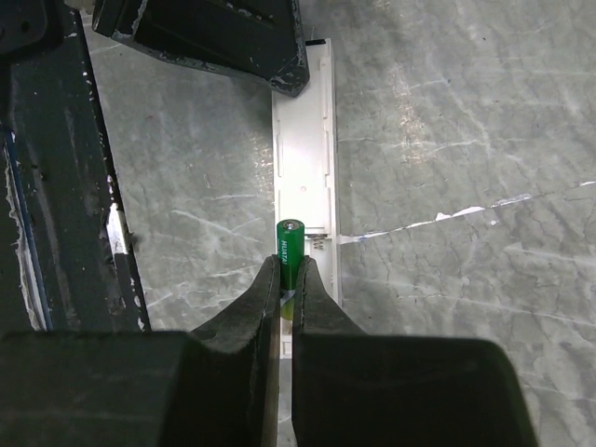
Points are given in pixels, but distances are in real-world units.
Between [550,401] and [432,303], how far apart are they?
0.234ft

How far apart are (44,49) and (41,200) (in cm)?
9.1

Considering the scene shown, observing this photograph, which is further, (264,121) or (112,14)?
(264,121)

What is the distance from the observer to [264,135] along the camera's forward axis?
0.198 meters

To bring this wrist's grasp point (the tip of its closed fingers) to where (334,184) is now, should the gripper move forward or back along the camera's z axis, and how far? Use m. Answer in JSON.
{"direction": "forward", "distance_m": 0.027}

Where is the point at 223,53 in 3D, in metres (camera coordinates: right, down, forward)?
(-0.031, -0.064, 0.139)

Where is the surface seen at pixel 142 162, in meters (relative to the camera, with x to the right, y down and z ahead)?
(-0.094, -0.034, 0.211)

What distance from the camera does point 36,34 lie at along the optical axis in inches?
8.41

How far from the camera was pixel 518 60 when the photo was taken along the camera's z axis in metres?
0.175

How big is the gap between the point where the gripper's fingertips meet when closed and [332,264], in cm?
3.7

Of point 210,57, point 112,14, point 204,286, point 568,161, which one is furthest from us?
point 204,286

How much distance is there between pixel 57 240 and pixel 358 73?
200mm

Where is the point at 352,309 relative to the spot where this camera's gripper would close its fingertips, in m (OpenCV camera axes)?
(0.030, 0.027, 0.041)

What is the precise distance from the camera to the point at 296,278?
12.8 centimetres

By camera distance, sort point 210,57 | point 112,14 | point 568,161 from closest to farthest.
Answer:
point 112,14 < point 210,57 < point 568,161

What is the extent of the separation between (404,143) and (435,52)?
48 mm

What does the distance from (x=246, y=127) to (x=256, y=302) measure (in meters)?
0.128

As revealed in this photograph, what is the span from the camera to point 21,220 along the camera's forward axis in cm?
22.0

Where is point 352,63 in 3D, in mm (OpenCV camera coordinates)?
(25, -82, 189)

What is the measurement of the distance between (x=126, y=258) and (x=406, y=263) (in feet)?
0.517

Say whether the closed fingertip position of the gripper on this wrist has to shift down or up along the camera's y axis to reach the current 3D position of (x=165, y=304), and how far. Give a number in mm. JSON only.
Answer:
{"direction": "down", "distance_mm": 29}

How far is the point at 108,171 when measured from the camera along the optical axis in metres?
0.214

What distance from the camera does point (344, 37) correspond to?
190 mm

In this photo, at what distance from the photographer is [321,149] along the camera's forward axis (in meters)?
0.172

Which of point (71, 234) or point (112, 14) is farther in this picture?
point (71, 234)

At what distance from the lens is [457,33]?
18.0cm

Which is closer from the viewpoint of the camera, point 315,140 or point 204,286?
point 315,140
